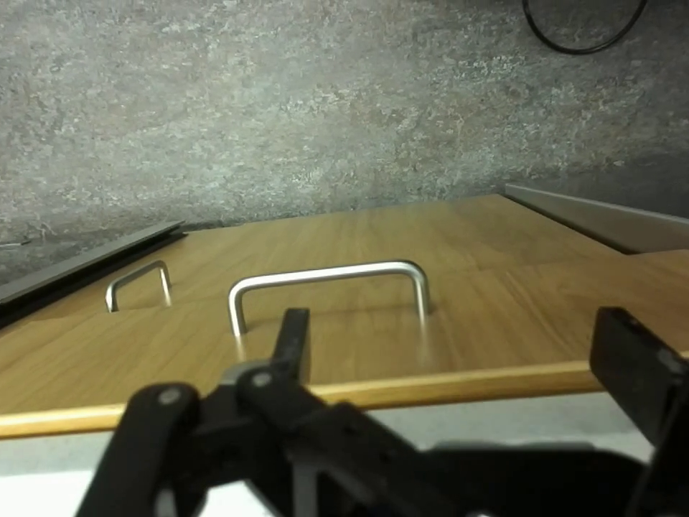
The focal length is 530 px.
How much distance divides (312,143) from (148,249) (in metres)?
0.389

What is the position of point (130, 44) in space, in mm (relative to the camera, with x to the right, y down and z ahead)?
(-402, -402, 991)

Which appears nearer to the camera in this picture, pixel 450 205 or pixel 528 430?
pixel 528 430

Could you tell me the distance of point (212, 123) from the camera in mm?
1009

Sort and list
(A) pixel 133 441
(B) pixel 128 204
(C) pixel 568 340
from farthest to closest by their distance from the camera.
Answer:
(B) pixel 128 204, (C) pixel 568 340, (A) pixel 133 441

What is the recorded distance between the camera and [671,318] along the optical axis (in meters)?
0.232

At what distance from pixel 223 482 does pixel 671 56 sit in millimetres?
1083

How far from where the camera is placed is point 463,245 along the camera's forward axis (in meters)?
0.541

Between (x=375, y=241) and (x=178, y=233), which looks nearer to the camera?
(x=375, y=241)

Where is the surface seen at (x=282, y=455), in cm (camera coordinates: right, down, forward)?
(-1.2, 3.9, 10.4)

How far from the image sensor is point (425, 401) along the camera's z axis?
208 millimetres

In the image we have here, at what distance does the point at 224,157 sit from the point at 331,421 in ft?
3.220

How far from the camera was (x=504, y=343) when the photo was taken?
22.9 centimetres

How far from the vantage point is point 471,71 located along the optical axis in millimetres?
952

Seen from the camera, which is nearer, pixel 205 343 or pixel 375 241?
pixel 205 343

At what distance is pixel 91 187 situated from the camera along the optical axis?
105.6 cm

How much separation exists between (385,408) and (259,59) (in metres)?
0.896

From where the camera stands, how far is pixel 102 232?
107.3 cm

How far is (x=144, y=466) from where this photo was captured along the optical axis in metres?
0.089

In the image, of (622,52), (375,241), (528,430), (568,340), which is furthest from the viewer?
(622,52)

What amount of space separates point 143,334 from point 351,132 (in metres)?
0.745

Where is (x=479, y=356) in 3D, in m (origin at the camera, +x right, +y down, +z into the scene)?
(0.057, 0.041, 0.221)

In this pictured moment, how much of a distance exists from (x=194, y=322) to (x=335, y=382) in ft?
0.450
